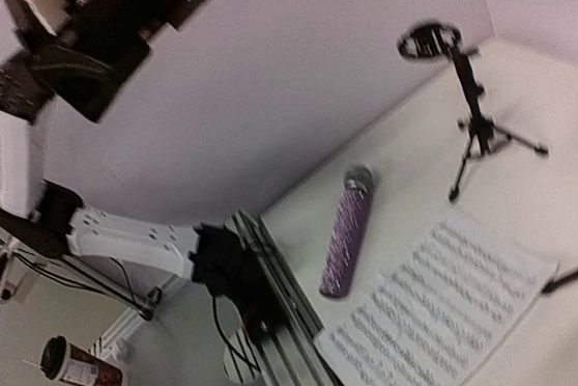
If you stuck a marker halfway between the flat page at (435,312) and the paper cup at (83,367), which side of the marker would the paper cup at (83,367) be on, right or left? Left.
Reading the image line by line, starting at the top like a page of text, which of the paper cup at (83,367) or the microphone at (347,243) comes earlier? The microphone.
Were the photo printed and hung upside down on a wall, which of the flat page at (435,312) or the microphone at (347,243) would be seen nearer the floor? The microphone.
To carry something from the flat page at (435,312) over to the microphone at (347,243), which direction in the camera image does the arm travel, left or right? Left.
